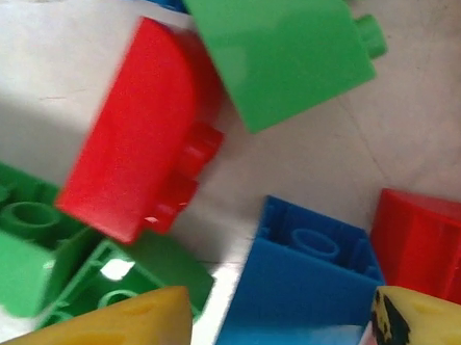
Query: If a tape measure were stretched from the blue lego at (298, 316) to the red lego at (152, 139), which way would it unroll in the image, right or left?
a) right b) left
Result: b
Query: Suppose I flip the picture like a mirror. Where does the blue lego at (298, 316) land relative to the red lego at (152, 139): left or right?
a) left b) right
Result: a
